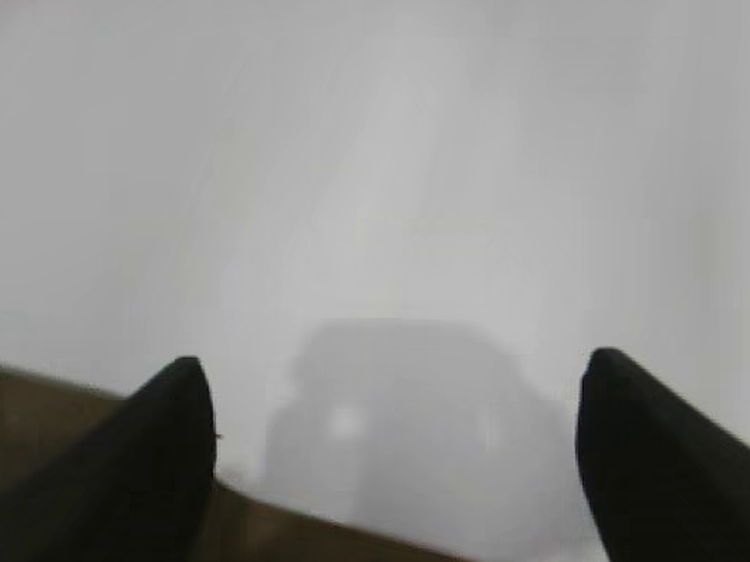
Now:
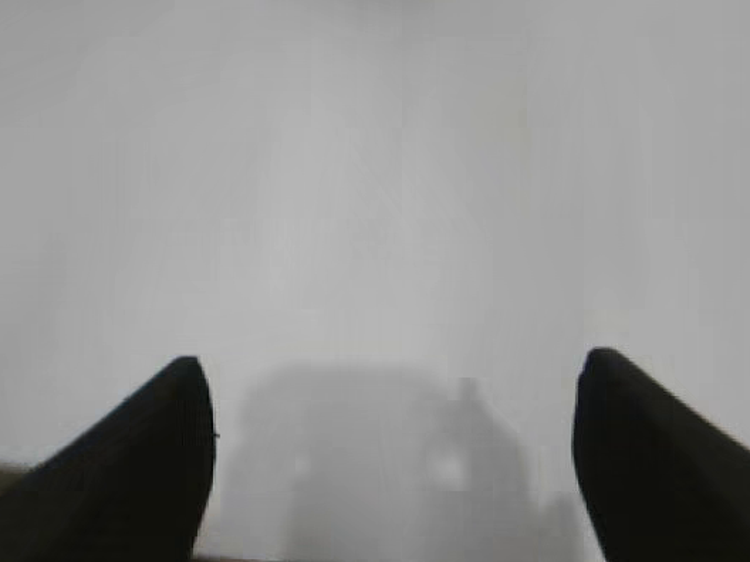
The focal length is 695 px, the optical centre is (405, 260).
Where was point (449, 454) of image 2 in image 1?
[500, 428]
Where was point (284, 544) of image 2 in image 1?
[328, 499]
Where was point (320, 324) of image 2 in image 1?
[378, 283]
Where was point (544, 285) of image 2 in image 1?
[615, 263]
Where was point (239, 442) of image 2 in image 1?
[290, 394]
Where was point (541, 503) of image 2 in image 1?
hidden
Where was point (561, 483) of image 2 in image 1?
hidden
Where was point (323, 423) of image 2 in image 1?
[374, 384]
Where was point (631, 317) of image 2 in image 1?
[705, 305]
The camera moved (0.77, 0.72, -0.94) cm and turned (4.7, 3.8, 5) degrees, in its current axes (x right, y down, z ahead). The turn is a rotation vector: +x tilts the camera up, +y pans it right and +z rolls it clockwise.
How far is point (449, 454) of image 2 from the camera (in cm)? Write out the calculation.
In image 1: (500, 428)
Lens distortion: small
Corrected for the turn = (500, 428) rotated by (-4.7, -3.8, -5) degrees = (472, 481)
Parallax in y = 481 - 454 = 27 px
Pixels from centre = 481 - 260 = 221 px
Depth = (focal length * move down - pixels from centre * move ahead) / parallax = (695 * 0.72 - 221 * (-0.94)) / 27 = (500.4 - (-207.74)) / 27 = 708.14 / 27 = 26.2 cm
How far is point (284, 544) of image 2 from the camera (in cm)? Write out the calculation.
In image 1: (328, 499)
Lens distortion: small
Corrected for the turn = (328, 499) rotated by (-4.7, -3.8, -5) degrees = (302, 575)
Parallax in y = 575 - 544 = 31 px
Pixels from centre = 575 - 260 = 315 px
Depth = (focal length * move down - pixels from centre * move ahead) / parallax = (695 * 0.72 - 315 * (-0.94)) / 31 = (500.4 - (-296.1)) / 31 = 796.5 / 31 = 25.7 cm
